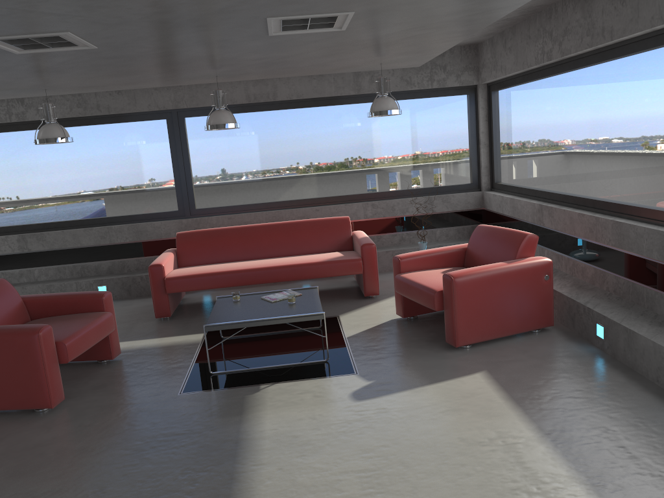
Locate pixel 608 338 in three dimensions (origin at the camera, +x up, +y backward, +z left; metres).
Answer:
(-0.71, -4.55, -2.19)

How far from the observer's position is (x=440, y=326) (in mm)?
5567

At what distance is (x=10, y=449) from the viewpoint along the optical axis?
3.84 m

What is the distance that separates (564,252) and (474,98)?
3084mm

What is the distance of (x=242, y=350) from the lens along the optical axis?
17.6 feet

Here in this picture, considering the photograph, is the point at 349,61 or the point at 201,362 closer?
the point at 201,362

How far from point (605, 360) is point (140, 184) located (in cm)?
621

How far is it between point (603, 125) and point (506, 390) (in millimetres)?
2811

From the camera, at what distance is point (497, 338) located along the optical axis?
511 cm

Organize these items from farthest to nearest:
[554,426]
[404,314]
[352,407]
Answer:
[404,314]
[352,407]
[554,426]

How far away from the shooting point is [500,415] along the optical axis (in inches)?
147

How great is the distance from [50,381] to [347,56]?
12.7 feet

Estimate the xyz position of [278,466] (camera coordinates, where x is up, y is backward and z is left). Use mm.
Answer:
(-1272, -3361, 313)

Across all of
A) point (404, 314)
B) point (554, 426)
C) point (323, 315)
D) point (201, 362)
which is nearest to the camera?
point (554, 426)

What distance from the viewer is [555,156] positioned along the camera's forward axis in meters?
6.36

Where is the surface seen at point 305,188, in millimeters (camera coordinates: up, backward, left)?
(865, -8204, 375)

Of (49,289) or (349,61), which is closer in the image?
(349,61)

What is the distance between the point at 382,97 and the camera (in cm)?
632

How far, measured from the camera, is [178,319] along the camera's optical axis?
21.6 ft

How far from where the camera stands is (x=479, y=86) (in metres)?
8.01

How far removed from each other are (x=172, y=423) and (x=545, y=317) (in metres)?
3.27

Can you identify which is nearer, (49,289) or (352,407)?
(352,407)

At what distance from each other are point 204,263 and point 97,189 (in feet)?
6.82
